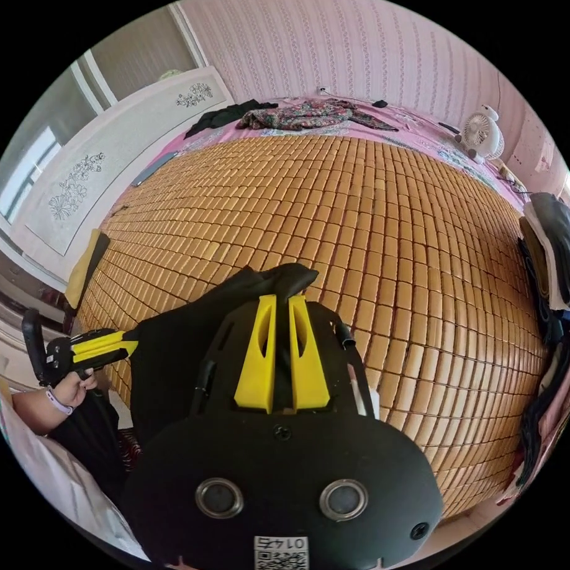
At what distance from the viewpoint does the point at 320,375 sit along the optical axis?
0.212 feet

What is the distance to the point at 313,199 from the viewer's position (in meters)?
0.296

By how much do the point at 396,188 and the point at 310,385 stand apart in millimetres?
389

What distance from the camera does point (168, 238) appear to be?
13.19 inches

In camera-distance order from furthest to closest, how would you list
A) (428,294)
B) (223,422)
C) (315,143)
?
(315,143)
(428,294)
(223,422)

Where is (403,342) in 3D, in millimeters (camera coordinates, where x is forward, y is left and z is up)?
(170, -141, -65)

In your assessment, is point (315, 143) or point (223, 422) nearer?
point (223, 422)

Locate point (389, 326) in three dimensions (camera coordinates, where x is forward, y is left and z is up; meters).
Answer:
(0.183, -0.126, -0.048)

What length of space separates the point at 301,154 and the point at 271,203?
0.685ft

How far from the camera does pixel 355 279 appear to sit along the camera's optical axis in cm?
21.8

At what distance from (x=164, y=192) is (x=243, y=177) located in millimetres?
321

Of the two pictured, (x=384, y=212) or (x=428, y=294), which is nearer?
(x=428, y=294)

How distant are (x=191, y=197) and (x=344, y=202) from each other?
1.214 feet

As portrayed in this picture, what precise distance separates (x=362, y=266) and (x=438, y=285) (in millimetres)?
118

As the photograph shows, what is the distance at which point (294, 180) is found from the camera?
0.331m

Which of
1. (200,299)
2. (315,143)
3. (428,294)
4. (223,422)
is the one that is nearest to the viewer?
(223,422)

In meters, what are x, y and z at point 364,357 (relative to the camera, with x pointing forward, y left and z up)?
(0.175, -0.091, -0.082)

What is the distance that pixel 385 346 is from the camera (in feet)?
0.569

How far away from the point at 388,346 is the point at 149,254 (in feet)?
1.562

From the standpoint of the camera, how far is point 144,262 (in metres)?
0.314

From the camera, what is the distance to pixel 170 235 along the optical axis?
1.106 feet

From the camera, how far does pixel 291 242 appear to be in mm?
262

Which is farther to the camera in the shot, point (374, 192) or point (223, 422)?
point (374, 192)
